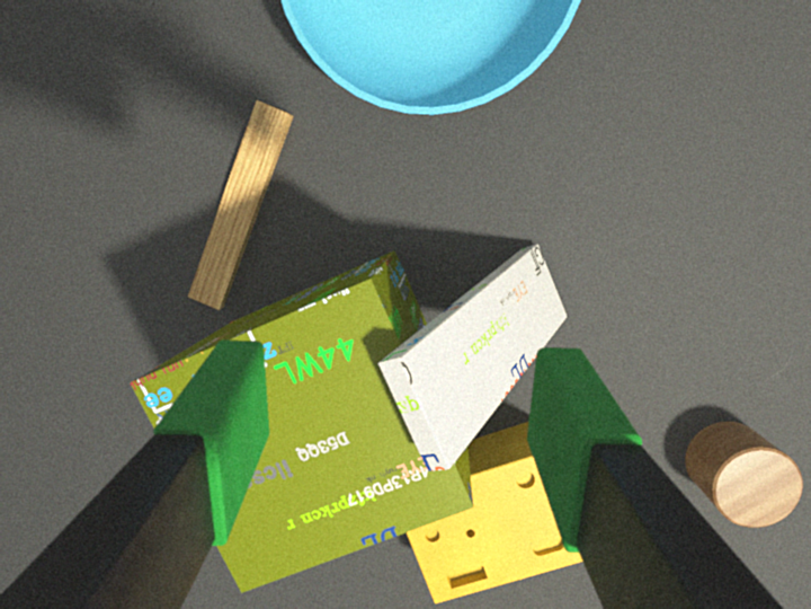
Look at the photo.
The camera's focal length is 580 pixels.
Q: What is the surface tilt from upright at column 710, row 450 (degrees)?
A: 0 degrees
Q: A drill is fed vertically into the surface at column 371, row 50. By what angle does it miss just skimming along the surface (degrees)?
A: 55 degrees
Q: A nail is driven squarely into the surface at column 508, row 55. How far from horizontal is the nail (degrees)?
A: 42 degrees
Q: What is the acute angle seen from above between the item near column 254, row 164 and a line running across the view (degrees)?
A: 67 degrees
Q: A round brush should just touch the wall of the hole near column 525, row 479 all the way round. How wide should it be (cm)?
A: 1 centimeter
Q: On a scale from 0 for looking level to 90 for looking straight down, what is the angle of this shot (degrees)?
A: 79 degrees
